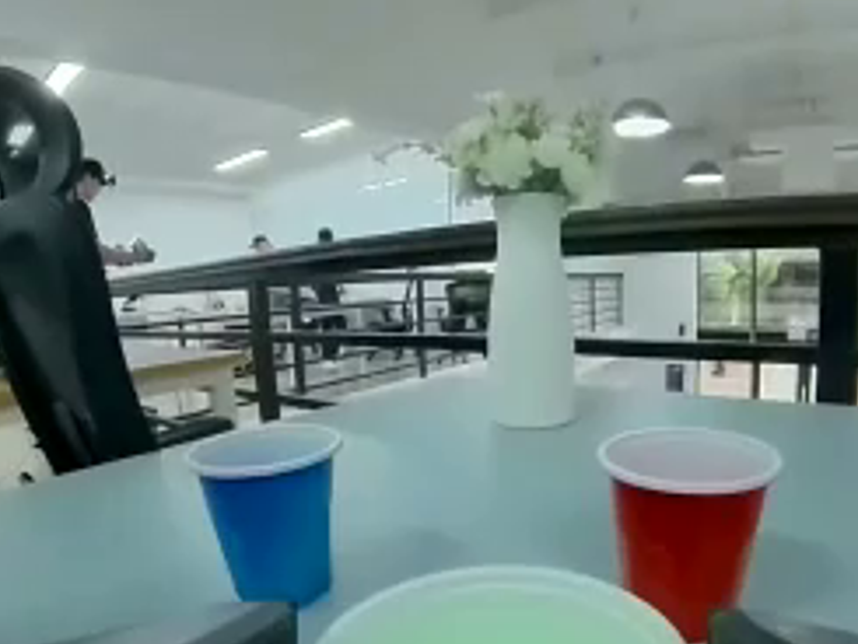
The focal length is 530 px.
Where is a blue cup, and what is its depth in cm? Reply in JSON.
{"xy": [267, 516], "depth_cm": 21.2}
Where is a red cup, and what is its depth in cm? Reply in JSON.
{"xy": [684, 523], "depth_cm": 18.8}
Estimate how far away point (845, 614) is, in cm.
20.7
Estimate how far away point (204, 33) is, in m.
2.50
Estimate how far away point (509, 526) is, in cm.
32.5
